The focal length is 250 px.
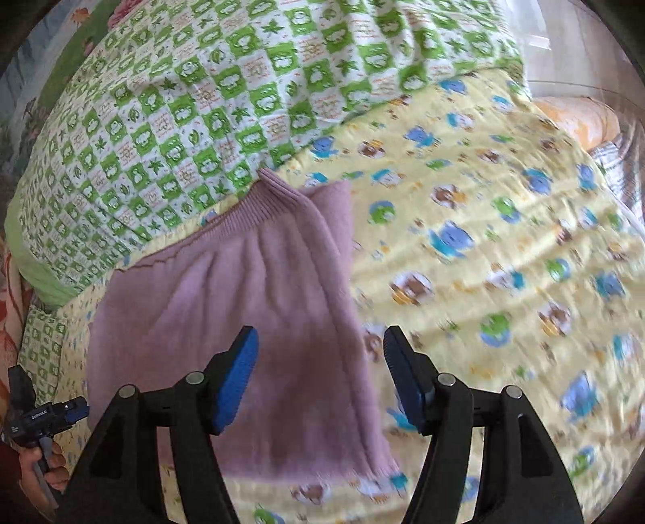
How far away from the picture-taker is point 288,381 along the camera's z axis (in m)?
0.153

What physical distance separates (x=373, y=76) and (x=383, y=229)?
0.192 m

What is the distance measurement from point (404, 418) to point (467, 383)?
0.147 feet

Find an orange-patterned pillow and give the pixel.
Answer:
(581, 120)

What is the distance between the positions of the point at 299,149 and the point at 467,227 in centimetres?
22.9

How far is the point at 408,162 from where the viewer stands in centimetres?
23.7

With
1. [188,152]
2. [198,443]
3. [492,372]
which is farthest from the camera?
[188,152]

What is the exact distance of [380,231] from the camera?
20.5 cm

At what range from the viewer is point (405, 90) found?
0.233m

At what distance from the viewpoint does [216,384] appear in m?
0.075

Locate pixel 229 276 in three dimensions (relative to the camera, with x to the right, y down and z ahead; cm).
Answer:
(-8.5, 1.0, 22.3)

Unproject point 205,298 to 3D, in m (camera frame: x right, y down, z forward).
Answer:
(-0.111, 0.032, 0.223)

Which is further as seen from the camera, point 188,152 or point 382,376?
point 188,152

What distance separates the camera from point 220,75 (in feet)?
0.757

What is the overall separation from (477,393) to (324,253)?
0.146 meters

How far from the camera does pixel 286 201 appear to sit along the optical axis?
0.778 feet

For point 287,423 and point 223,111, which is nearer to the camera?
point 287,423

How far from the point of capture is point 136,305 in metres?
0.277
